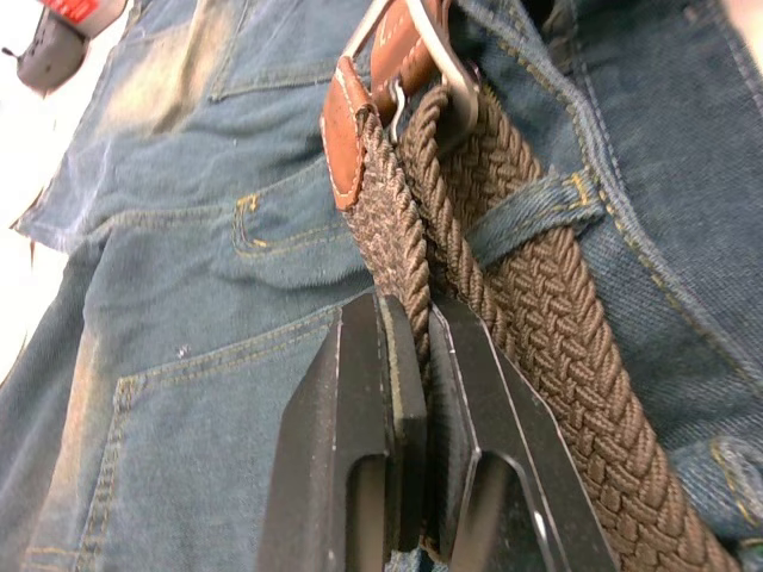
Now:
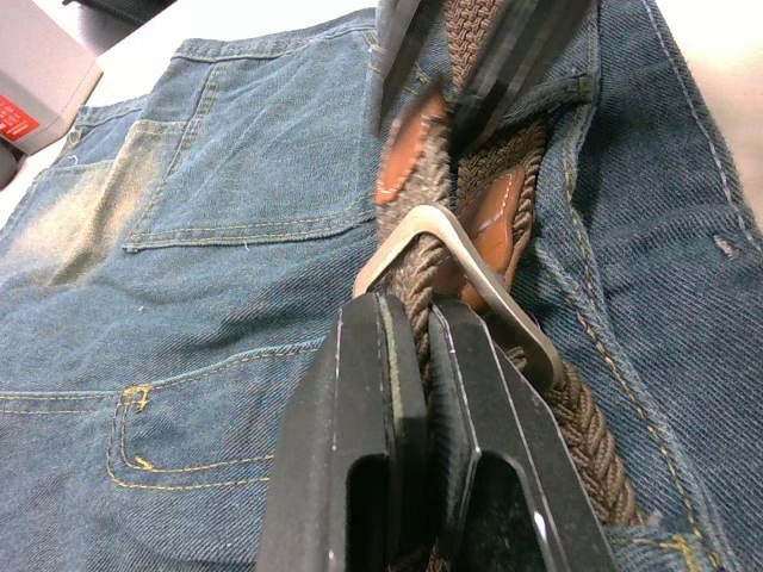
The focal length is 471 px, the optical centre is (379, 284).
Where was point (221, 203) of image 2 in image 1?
[290, 50]
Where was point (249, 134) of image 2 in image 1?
out of view
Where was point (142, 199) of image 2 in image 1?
[218, 55]
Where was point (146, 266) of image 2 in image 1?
[231, 108]
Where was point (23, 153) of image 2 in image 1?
[85, 36]
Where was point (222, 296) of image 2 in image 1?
[303, 116]
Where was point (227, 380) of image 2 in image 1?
[315, 176]
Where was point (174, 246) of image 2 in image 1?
[253, 90]
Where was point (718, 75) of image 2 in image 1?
out of view
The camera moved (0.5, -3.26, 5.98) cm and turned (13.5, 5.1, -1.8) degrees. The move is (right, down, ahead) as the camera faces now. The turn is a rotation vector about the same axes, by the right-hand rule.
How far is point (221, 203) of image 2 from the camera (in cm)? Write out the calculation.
Match in image 1: (290, 50)
Lens distortion: small
With the camera's turn undone = (290, 50) rotated by (-13.5, -5.1, 1.8) degrees = (260, 170)
Shift in x = 260 - 221 = 39 px
Pixels from centre = 260 - 379 = -119 px
Depth = (focal length · move right - pixels from centre · move ahead) / shift = (471 · 0.5 - (-119) · 5.98) / 39 = (235.5 - (-711.62)) / 39 = 947.12 / 39 = 24.3 cm
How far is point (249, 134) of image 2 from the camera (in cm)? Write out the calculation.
Match in image 1: out of view, so can't triangulate
Estimated depth ≈ 26.5 cm
